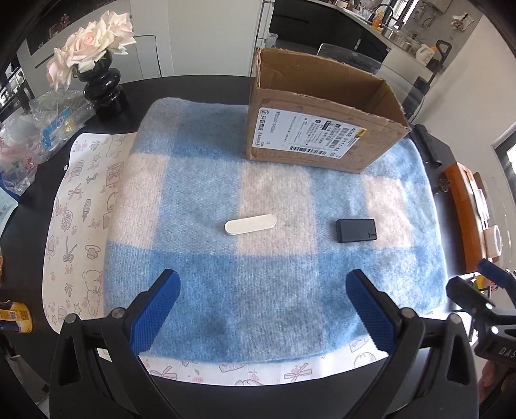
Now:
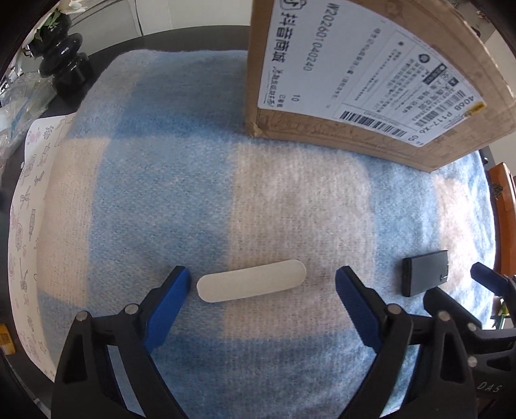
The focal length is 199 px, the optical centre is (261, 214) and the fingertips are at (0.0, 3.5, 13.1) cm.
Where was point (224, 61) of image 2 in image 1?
[231, 113]
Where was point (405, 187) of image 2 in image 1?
[336, 182]
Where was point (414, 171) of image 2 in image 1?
[345, 173]
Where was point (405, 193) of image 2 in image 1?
[335, 185]
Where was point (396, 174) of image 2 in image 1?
[330, 175]
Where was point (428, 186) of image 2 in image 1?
[356, 181]
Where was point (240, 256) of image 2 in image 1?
[244, 213]
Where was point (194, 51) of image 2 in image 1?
[211, 103]
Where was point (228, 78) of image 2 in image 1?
[234, 125]
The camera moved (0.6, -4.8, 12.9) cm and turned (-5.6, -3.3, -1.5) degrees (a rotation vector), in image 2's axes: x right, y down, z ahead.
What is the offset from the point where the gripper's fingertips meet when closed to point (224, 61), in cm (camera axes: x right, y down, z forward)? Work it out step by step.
Match in image 1: (231, 113)
Lens distortion: too large to triangulate
Depth ≈ 14.1 cm
Right of the camera ≈ -3.5 cm
Down from the camera ≈ -14.1 cm
From the fingertips = (right, down, depth) - fingertips = (-3.5, -14.1, 14.1) - (0.0, 3.5, 13.1) = (-3.5, -17.6, 1.0) cm
Between the fingers? no
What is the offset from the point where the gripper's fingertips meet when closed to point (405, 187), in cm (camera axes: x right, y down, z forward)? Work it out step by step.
Match in image 1: (336, 182)
Lens distortion: too large to triangulate
Depth ≈ 13.7 cm
Right of the camera ≈ 12.4 cm
Down from the camera ≈ -2.3 cm
From the fingertips = (right, down, depth) - fingertips = (12.4, -2.3, 13.7) - (0.0, 3.5, 13.1) = (12.4, -5.8, 0.6) cm
Between the fingers? no
